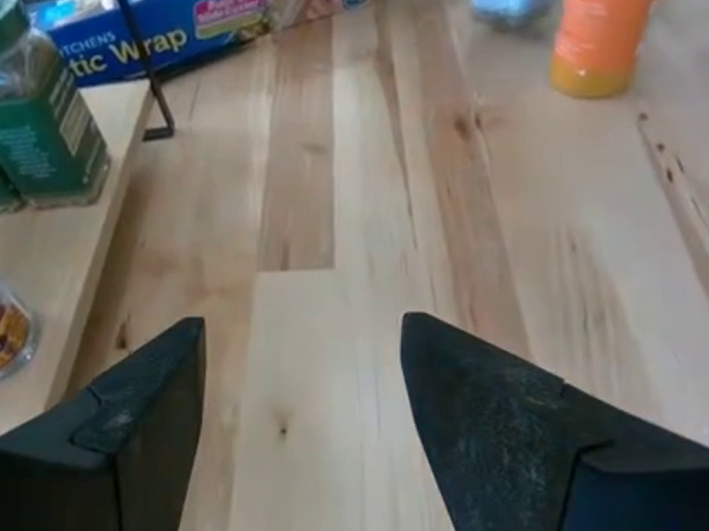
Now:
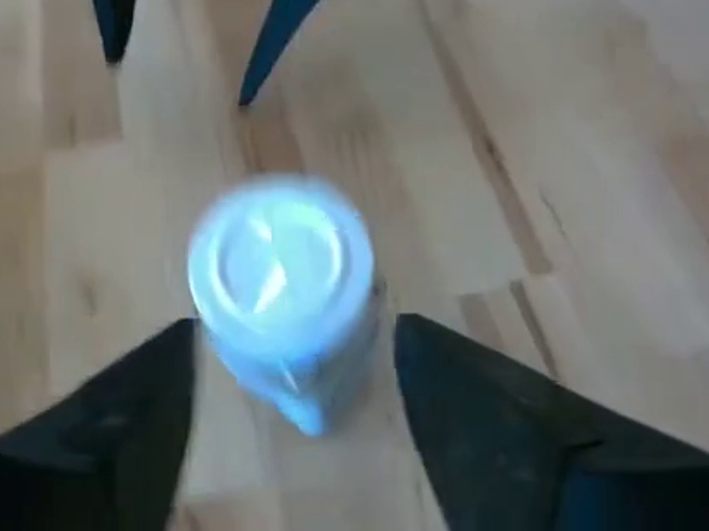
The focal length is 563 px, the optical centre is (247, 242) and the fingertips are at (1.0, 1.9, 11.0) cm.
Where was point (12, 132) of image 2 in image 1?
[229, 246]
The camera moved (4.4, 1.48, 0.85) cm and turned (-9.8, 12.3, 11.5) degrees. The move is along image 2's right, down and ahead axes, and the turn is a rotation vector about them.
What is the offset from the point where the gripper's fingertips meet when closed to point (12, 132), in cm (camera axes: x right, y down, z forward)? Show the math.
Same point in image 1: (229, 246)
Lens distortion: small
Corrected for the turn = (229, 246) rotated by (9.8, -12.3, -11.5) degrees = (96, 164)
Parallax in x = 96 - 12 = 84 px
Pixels from centre = 96 - 247 = -151 px
Depth = (focal length * move right - pixels from centre * move ahead) / parallax = (563 * 4.4 - (-151) * 0.85) / 84 = (2477.2 - (-128.35)) / 84 = 2605.55 / 84 = 31.0 cm
Right of the camera = (x - centre x) * depth / focal length = (12 - 247) * 31.0 / 563 = -12.9 cm
Down from the camera = (y - centre y) * depth / focal length = (132 - 242) * 31.0 / 563 = -6.1 cm
From the fingertips = (right, down, depth) - fingertips = (-12.9, -6.1, 31.0) - (1.0, 1.9, 11.0) = (-13.9, -8.0, 20.0) cm
Between the fingers? no
